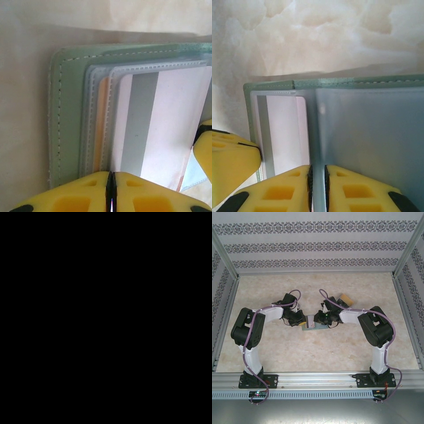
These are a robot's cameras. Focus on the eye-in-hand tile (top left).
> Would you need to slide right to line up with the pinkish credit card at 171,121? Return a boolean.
true
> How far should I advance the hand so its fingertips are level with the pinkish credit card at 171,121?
about 2.0cm
